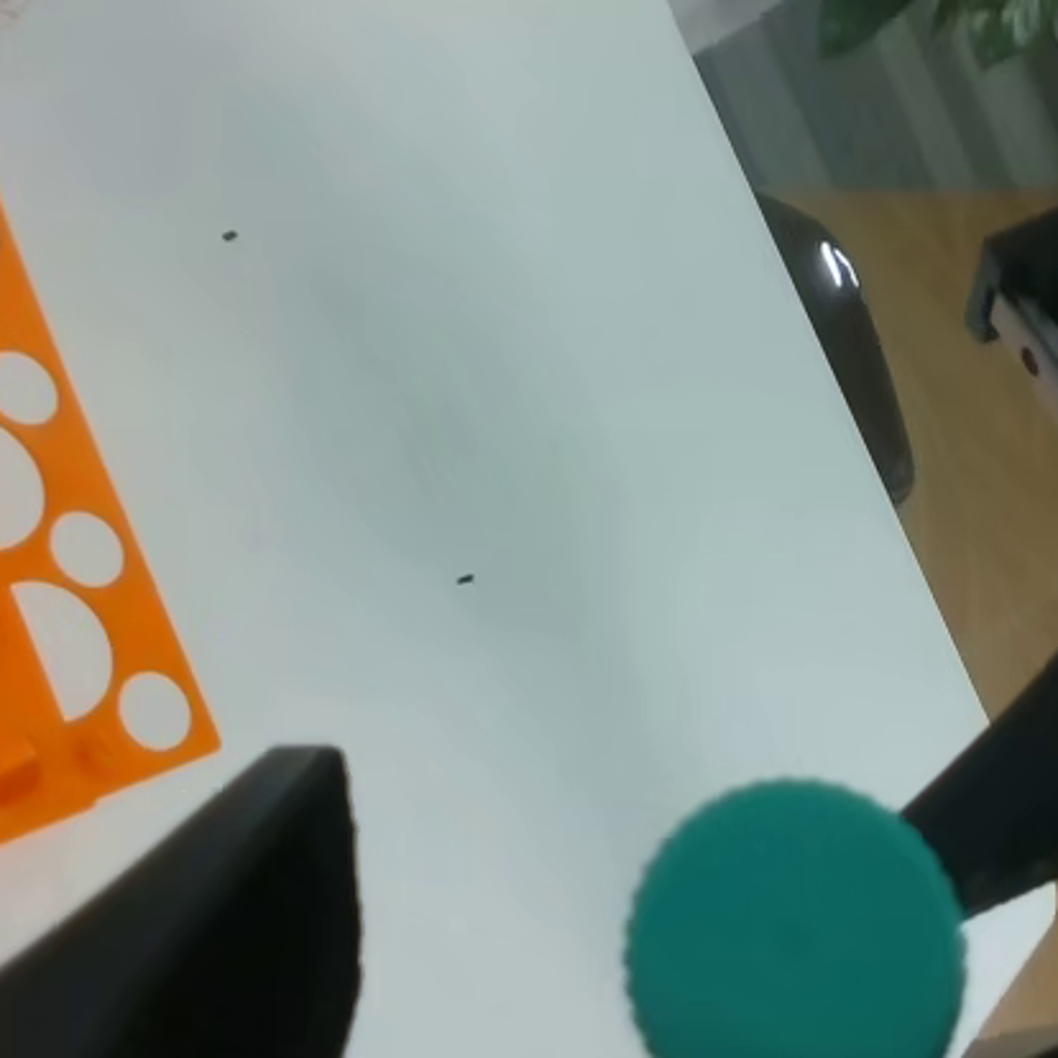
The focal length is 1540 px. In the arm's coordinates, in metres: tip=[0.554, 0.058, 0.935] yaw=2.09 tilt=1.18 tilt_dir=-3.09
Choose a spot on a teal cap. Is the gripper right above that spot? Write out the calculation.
Teal cap: pixel (796, 926)
Spot straight below the gripper: left of the picture
Offset right in the picture ≈ -0.016 m, ignoring height (the point only appears right of the landing spot because of the viewpoint)
Offset up in the picture ≈ -0.013 m
Picture right, in the arm's axes = (cos(yaw), sin(yaw)) = (cos(2.09), sin(2.09)) = (-0.496, 0.868)
Picture up, in the arm's axes = (-sin(yaw), cos(yaw)) = (-0.868, -0.496)
Move = offset right × picture right + offset up × picture up = -0.016 × (-0.496, 0.868) + (-0.013) × (-0.868, -0.496) = (0.019, -0.007) m
Target = tip + move = (0.554, 0.058) + (0.019, -0.007) = (0.573, 0.051) m
Length of the move = √(0.019² + (-0.007)²) = 0.02025 m
Lined up (within 0.02 m)? 0.02025 ≥ 0.02, so no
